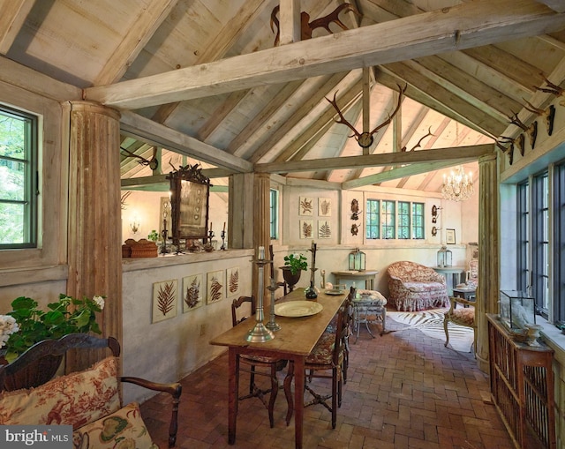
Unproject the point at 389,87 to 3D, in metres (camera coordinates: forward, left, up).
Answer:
(5.11, -1.78, 2.27)

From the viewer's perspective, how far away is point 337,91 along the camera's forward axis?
16.4ft

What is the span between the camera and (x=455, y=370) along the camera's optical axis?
3.91 metres

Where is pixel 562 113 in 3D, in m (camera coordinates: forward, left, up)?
(2.21, -2.01, 0.80)

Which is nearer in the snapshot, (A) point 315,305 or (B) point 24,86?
(B) point 24,86

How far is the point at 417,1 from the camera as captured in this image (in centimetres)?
307

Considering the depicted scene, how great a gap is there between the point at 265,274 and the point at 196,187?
1874 mm

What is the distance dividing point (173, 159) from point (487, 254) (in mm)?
7057

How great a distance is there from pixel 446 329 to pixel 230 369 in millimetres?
3688

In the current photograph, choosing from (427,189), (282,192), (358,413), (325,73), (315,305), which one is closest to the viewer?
(325,73)

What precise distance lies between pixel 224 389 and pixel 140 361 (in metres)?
0.94

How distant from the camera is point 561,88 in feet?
6.95

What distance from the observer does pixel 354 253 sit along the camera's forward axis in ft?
25.3

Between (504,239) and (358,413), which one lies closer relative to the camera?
(358,413)

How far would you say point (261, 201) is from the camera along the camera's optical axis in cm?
534

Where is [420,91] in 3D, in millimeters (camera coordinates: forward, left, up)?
(4293, -1925, 1857)

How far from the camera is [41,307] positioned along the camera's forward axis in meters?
2.29

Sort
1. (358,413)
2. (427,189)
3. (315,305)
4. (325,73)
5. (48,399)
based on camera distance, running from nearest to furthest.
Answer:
(48,399)
(325,73)
(358,413)
(315,305)
(427,189)

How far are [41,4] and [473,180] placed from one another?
9.42 meters

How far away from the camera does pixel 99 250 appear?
2.51 meters

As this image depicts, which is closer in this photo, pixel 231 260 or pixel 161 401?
pixel 161 401

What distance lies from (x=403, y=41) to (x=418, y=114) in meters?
5.43

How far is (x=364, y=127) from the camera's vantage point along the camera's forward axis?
4477 mm
